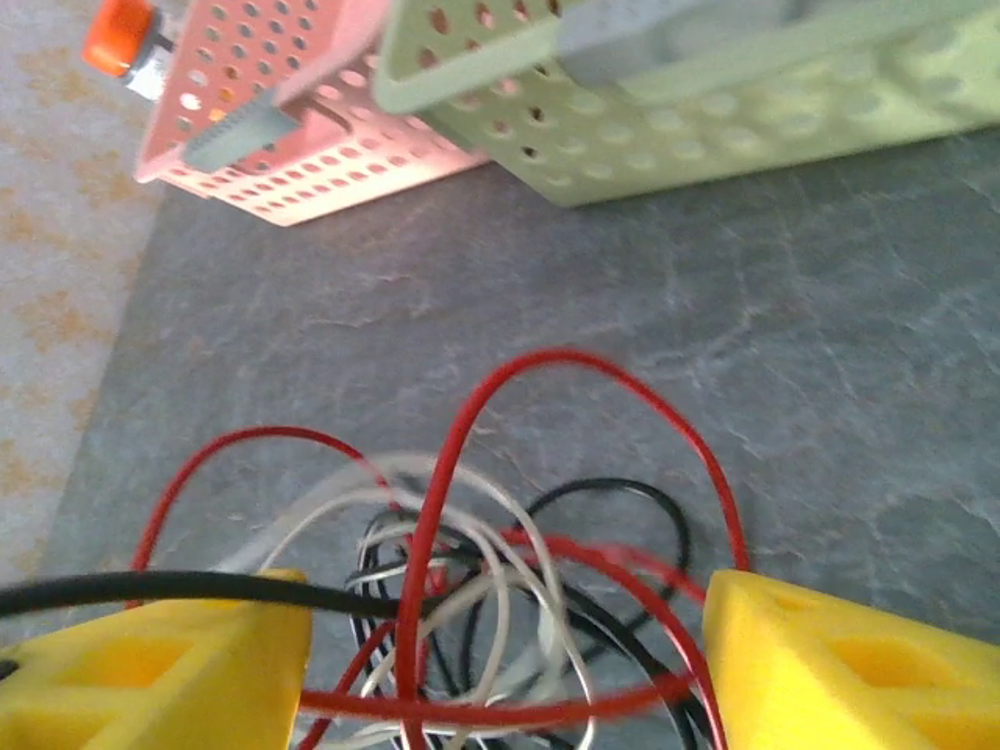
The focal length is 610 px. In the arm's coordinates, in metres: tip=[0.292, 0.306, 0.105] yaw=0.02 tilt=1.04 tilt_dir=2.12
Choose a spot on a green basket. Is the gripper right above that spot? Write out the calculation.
Green basket: at (872, 74)
Spot straight below the gripper: (728, 607)
Error right in the picture ≈ 0.062 m
Error up in the picture ≈ 0.106 m
Picture right, in the arm's axes = (cos(yaw), sin(yaw)) = (cos(0.02), sin(0.02)) = (1.000, 0.020)
Picture up, in the arm's axes = (-sin(yaw), cos(yaw)) = (-0.020, 1.000)
Move = error right * picture right + error up * picture up = 0.062 * (1.000, 0.020) + 0.106 * (-0.020, 1.000) = (0.060, 0.107) m
Goal = tip + move = (0.292, 0.306) + (0.060, 0.107) = (0.352, 0.413) m
Distance to move = sqrt(0.060^2 + 0.107^2) = 0.123 m
Lined up (within 0.02 m)? 0.123 >= 0.02, so no
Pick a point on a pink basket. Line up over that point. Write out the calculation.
Pink basket: at (300, 39)
Spot straight below the gripper: (728, 607)
Error right in the picture ≈ -0.212 m
Error up in the picture ≈ 0.334 m
Picture right, in the arm's axes = (cos(yaw), sin(yaw)) = (cos(0.02), sin(0.02)) = (1.000, 0.020)
Picture up, in the arm's axes = (-sin(yaw), cos(yaw)) = (-0.020, 1.000)
Move = error right * picture right + error up * picture up = -0.212 * (1.000, 0.020) + 0.334 * (-0.020, 1.000) = (-0.219, 0.330) m
Goal = tip + move = (0.292, 0.306) + (-0.219, 0.330) = (0.073, 0.636) m
Distance to move = sqrt((-0.219)^2 + 0.330^2) = 0.396 m
Lined up before moving (within 0.02 m)? 0.396 >= 0.02, so no
